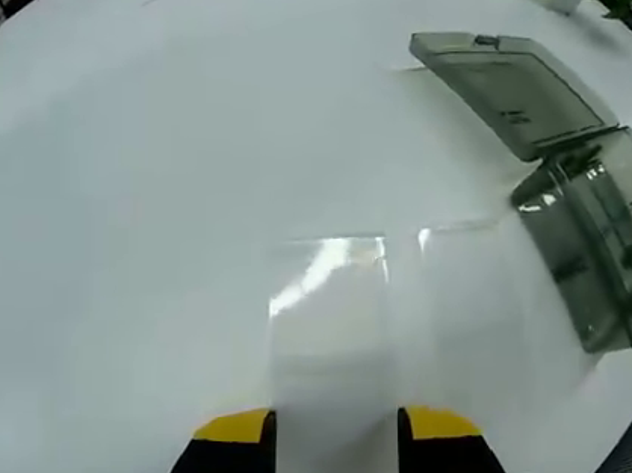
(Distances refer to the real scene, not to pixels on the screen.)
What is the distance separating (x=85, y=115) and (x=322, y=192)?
19.0 cm

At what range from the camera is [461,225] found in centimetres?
15.4

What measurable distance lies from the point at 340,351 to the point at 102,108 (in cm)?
22.8

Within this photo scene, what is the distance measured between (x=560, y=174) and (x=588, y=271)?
5.1 centimetres

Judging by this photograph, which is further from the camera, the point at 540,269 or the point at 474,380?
the point at 540,269

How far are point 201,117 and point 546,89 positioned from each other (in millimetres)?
255

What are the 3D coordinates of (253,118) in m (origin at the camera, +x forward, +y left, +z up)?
(0.175, 0.037, 0.069)

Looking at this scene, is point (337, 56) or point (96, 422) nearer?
point (96, 422)

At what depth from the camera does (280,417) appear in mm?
115

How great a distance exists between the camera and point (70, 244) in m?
0.140

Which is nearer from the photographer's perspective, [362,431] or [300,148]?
[362,431]

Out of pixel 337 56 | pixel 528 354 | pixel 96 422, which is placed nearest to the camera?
pixel 96 422

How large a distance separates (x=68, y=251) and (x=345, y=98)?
0.186m

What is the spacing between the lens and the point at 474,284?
0.142 meters

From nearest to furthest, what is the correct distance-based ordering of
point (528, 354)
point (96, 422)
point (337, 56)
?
point (96, 422), point (528, 354), point (337, 56)

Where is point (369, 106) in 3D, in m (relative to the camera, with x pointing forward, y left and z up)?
(0.184, -0.032, 0.081)

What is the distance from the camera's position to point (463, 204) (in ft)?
0.524

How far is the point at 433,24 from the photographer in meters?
0.242

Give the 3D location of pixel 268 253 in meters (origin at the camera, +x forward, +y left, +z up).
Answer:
(0.143, 0.022, -0.007)

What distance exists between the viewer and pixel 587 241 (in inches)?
4.43

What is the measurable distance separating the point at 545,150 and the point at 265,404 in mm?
185

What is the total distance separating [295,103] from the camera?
18.1 centimetres

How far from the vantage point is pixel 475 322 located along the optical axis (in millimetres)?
134
